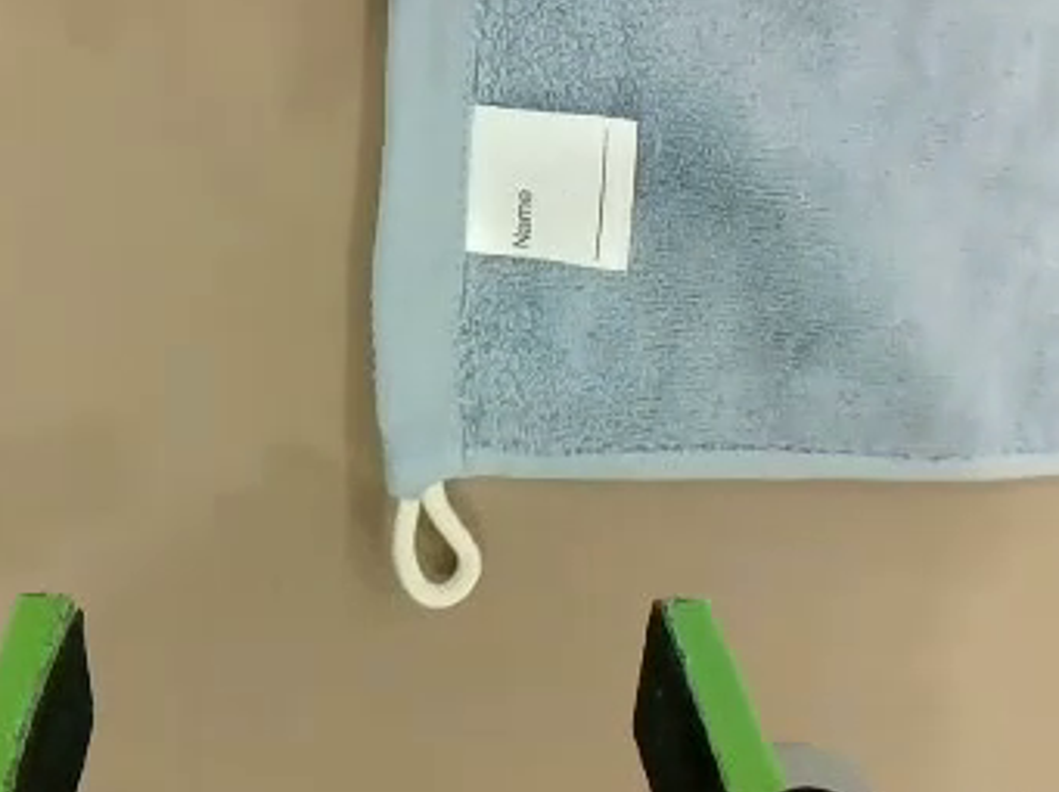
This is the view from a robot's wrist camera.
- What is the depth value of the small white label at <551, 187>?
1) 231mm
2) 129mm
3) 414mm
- 1
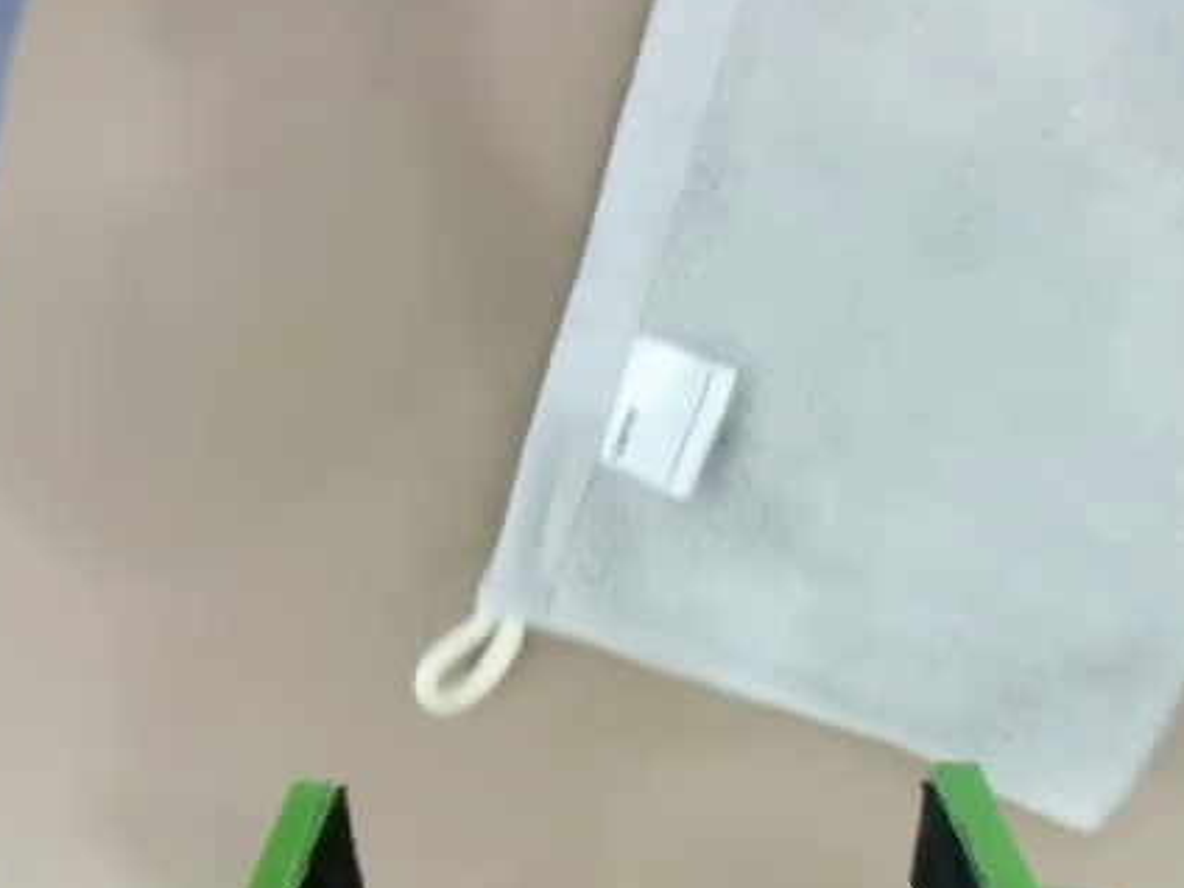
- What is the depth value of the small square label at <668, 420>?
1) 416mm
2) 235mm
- 2
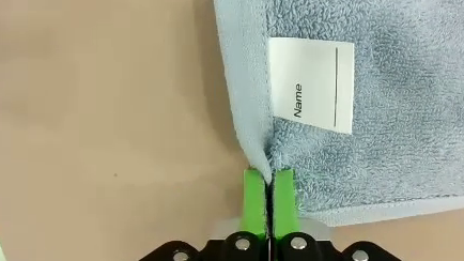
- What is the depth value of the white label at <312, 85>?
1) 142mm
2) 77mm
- 1
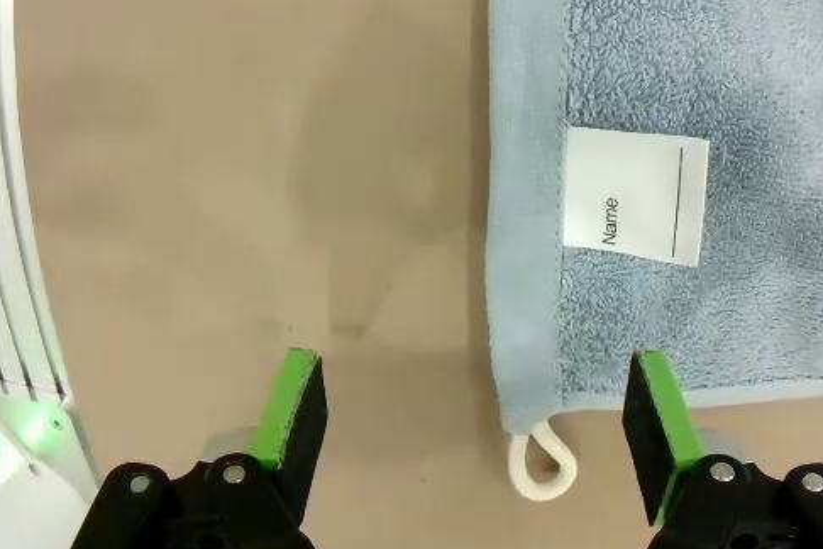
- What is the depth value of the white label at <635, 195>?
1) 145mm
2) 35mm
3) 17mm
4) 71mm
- 1
